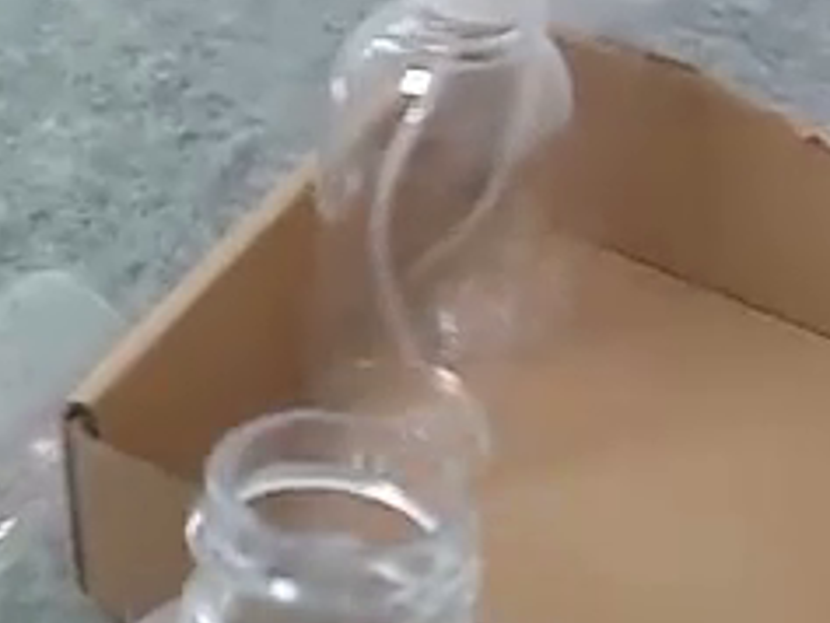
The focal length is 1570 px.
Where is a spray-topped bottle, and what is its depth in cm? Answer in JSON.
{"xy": [446, 78], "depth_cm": 25.5}
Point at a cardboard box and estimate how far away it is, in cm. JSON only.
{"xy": [803, 498], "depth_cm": 32.6}
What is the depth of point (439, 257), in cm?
28.5
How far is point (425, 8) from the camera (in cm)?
24.6
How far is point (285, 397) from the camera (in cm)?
32.9
